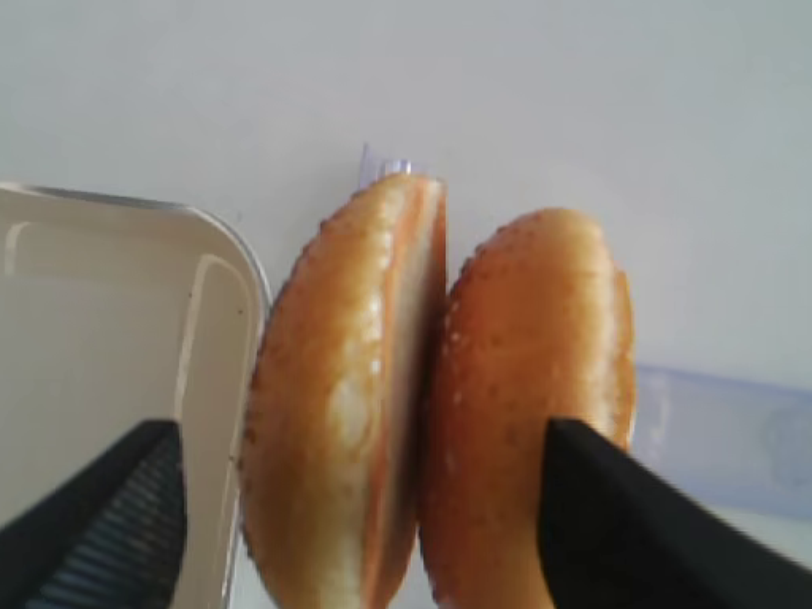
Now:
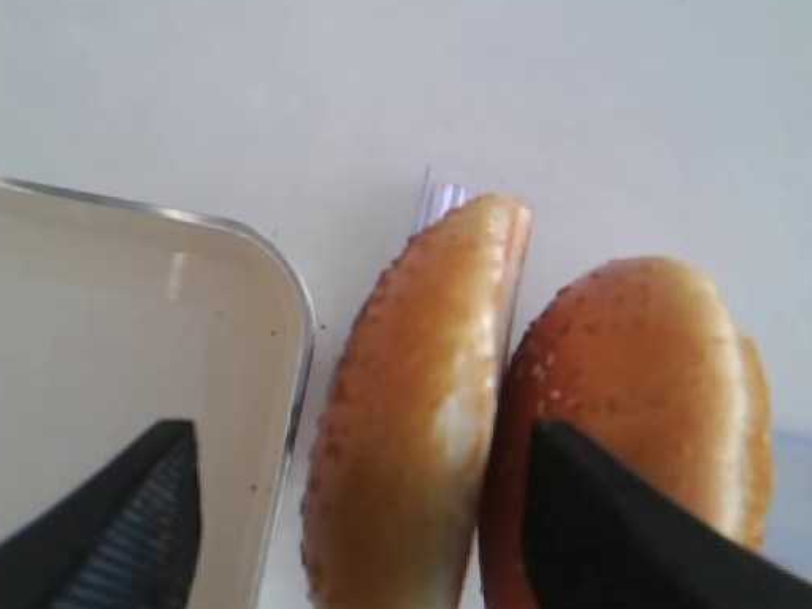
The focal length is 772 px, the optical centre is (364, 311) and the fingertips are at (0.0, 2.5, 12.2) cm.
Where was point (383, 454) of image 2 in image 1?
[288, 438]
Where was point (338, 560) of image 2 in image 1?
[263, 532]
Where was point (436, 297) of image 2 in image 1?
[330, 286]
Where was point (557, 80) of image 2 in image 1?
[488, 50]
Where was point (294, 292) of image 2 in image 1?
[252, 273]
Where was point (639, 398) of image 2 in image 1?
[518, 331]
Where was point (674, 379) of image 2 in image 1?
[547, 311]
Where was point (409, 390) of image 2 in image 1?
[306, 378]
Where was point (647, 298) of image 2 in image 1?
[532, 243]
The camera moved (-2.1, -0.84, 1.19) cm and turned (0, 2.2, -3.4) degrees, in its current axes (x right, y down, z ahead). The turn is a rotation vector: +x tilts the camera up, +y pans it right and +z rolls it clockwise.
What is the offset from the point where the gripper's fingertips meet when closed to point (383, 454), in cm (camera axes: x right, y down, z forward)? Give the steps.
In image 1: (288, 438)
Lens distortion: small
With the camera's turn undone = (288, 438) rotated by (0, -2.2, 3.4) degrees = (251, 433)
Disparity in x = 251 - 383 = -132 px
Pixels from centre = 251 - 364 = -113 px
Depth = (focal length * move right - pixels from centre * move ahead) / disparity = (772 * (-2.1) - (-113) * 1.19) / (-132) = (-1621.2 - (-134.47)) / (-132) = -1486.73 / (-132) = 11.3 cm
Right of the camera = (x - centre x) * depth / focal length = (383 - 364) * 11.3 / 772 = 0.3 cm
Down from the camera = (y - centre y) * depth / focal length = (454 - 311) * 11.3 / 772 = 2.1 cm
Offset = (right, down, depth) - fingertips = (0.3, 2.1, 11.3) - (0.0, 2.5, 12.2) = (0.3, -0.4, -0.9) cm
Is that point where the fingertips would close? yes
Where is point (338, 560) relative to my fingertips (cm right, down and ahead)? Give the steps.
In image 1: (263, 532)
Lens distortion: small
With the camera's turn undone = (263, 532) rotated by (0, -2.2, 3.4) degrees = (220, 526)
Disparity in x = 220 - 338 = -118 px
Pixels from centre = 220 - 364 = -144 px
Depth = (focal length * move right - pixels from centre * move ahead) / disparity = (772 * (-2.1) - (-144) * 1.19) / (-118) = (-1621.2 - (-171.36)) / (-118) = -1449.84 / (-118) = 12.3 cm
Right of the camera = (x - centre x) * depth / focal length = (338 - 364) * 12.3 / 772 = -0.4 cm
Down from the camera = (y - centre y) * depth / focal length = (560 - 311) * 12.3 / 772 = 4.0 cm
Offset = (right, down, depth) - fingertips = (-0.4, 4.0, 12.3) - (0.0, 2.5, 12.2) = (-0.4, 1.5, 0.1) cm
Is that point where the fingertips would close? maybe
